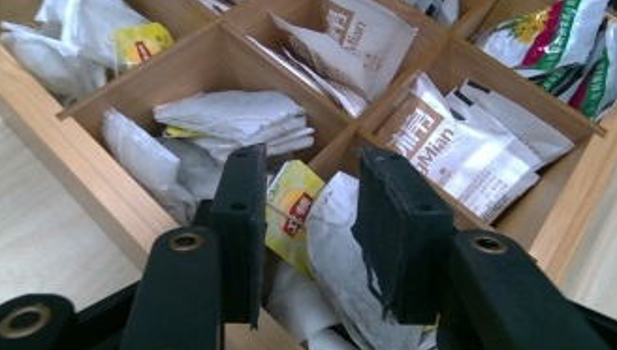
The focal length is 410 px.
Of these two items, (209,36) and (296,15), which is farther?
(296,15)

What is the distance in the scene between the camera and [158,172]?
126 millimetres

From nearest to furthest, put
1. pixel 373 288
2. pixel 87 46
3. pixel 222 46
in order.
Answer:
pixel 373 288 → pixel 87 46 → pixel 222 46

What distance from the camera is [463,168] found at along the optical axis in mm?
178

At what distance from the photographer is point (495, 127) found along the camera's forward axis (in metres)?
0.18

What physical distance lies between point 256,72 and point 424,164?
0.08 m

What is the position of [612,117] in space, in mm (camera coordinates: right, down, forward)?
(121, -23, 169)

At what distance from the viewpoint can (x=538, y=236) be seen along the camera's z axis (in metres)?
0.14

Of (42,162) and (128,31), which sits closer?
(128,31)

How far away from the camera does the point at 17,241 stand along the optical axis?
175 millimetres

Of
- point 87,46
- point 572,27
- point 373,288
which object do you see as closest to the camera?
point 373,288

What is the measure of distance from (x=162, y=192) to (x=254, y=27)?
0.09 m

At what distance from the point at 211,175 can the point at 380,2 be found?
111mm

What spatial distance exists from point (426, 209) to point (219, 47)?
0.12 m

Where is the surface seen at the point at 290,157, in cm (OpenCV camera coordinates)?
(-0.7, -0.7, 15.7)

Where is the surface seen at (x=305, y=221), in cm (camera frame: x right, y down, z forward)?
(-0.1, 1.4, 12.8)

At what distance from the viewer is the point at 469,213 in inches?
4.83

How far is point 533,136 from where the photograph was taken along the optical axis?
17.9 cm

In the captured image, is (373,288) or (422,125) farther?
(422,125)

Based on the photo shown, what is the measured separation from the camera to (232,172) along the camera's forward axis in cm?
8.8

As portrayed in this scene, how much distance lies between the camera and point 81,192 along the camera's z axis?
0.457ft

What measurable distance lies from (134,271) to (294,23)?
0.14 metres

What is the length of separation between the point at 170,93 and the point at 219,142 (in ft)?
0.14
